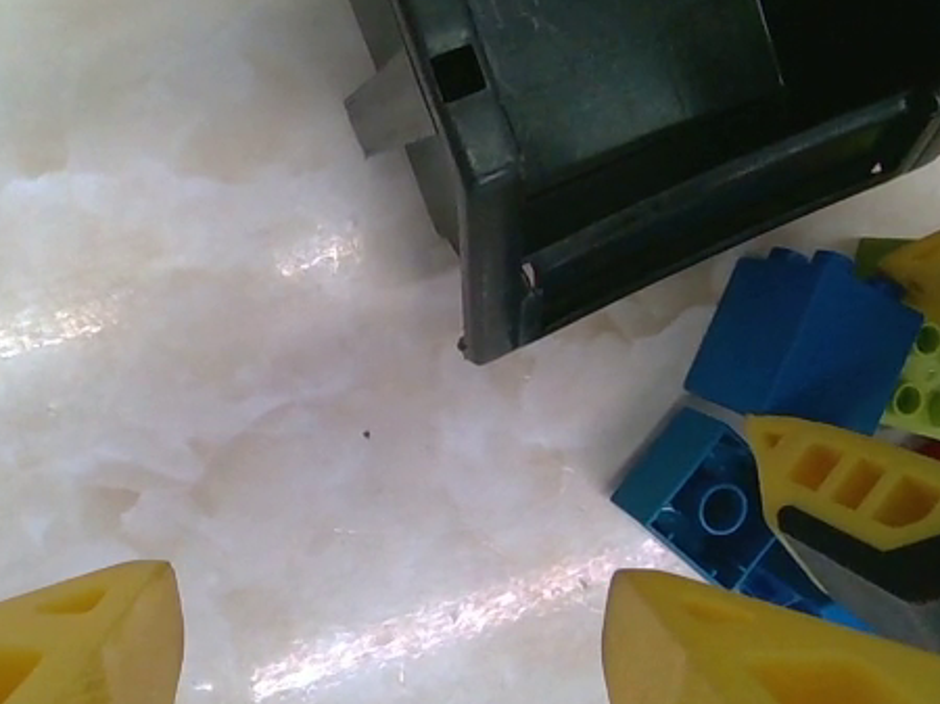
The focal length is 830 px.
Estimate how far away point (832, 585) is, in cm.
15.6
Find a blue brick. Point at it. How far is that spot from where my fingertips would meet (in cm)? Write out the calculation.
Where the fingertips would meet: pixel (394, 607), depth ≈ 9.4 cm
Blue brick: pixel (807, 341), depth ≈ 19.0 cm
Forward = object depth - fingertip depth = 19.0 - 9.4 = 9.6 cm
Right of the fingertips ≈ 9.7 cm
Down from the fingertips ≈ -2.6 cm
Straight-line distance = √(forward² + right² + down²) = √(9.6² + 9.7² + (-2.6)²) = 13.9 cm
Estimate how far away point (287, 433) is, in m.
0.200
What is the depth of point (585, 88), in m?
0.202
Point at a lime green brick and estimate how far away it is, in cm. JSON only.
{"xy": [932, 404], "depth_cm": 21.1}
